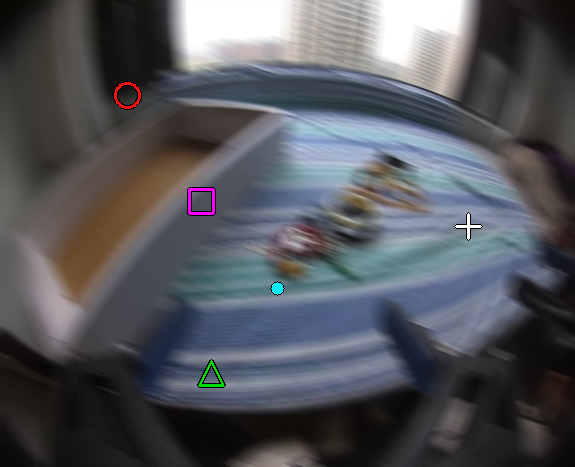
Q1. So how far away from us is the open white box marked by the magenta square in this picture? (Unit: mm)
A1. 246 millimeters

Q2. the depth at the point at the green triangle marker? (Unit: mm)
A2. 195 millimeters

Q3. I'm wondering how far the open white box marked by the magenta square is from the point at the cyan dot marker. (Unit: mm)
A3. 138 millimeters

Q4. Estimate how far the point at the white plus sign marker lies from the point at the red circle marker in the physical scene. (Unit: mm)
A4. 1130 millimeters

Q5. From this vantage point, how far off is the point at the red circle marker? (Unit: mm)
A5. 552 millimeters

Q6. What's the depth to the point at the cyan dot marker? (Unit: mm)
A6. 265 millimeters

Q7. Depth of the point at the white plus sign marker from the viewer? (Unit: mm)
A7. 340 millimeters

